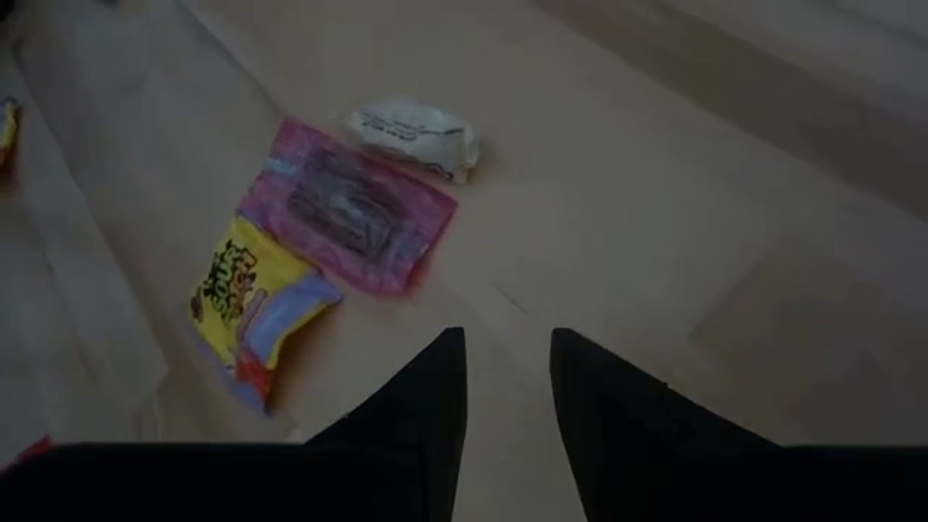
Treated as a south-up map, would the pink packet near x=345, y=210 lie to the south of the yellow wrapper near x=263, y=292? Yes
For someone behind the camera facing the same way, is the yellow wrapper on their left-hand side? Yes
